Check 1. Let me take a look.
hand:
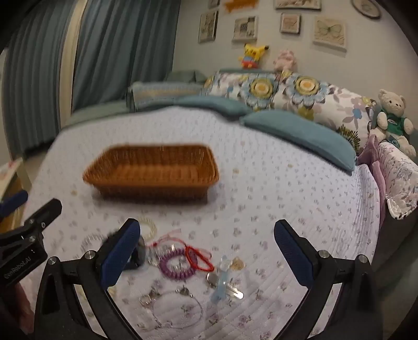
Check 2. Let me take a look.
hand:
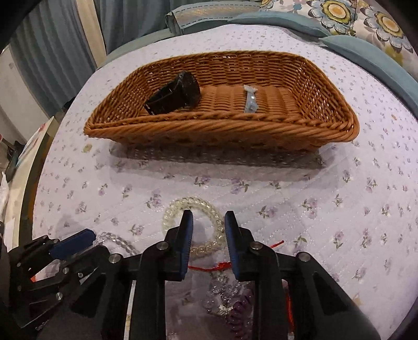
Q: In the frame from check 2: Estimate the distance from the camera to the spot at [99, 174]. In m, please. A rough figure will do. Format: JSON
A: {"result_m": 0.17}
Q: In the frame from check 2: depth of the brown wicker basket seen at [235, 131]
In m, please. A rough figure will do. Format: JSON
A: {"result_m": 0.10}
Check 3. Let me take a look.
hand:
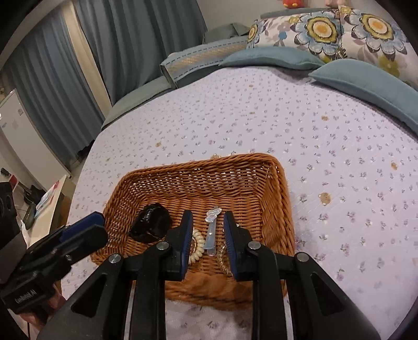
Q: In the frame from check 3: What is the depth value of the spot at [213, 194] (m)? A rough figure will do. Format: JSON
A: {"result_m": 0.26}
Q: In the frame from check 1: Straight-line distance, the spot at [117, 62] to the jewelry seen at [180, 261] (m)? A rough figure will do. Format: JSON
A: {"result_m": 2.56}
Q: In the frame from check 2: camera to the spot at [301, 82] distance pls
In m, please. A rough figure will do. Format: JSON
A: {"result_m": 0.18}
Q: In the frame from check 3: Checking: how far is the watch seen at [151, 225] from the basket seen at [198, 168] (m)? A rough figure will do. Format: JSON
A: {"result_m": 0.11}
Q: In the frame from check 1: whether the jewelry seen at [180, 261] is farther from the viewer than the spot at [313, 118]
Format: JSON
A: {"result": false}
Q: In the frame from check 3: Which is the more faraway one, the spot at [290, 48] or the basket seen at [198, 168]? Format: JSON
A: {"result": "spot at [290, 48]"}
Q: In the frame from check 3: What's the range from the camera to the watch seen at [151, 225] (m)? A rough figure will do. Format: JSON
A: {"result_m": 0.20}
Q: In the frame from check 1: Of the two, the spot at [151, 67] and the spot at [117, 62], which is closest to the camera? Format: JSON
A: {"result": "spot at [117, 62]"}
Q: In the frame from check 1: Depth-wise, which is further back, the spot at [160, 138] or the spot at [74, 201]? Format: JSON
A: {"result": "spot at [160, 138]"}
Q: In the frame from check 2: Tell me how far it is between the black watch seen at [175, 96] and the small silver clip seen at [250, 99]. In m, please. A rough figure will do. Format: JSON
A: {"result_m": 0.09}
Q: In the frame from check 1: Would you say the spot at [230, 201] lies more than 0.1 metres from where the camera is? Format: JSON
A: {"result": true}
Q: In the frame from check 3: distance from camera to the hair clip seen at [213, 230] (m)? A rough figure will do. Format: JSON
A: {"result_m": 0.20}
